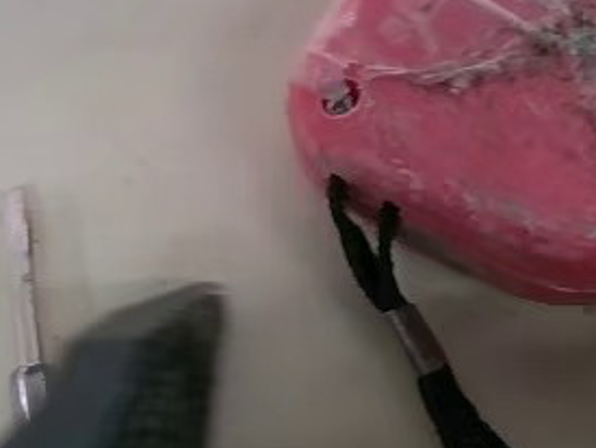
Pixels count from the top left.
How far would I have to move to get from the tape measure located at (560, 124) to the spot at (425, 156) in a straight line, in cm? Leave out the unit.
1.7
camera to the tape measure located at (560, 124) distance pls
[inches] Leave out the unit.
3.9
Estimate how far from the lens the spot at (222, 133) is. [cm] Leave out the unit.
11.8
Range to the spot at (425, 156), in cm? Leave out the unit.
9.8
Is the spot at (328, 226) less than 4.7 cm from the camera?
No.
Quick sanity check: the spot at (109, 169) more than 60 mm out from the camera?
Yes.
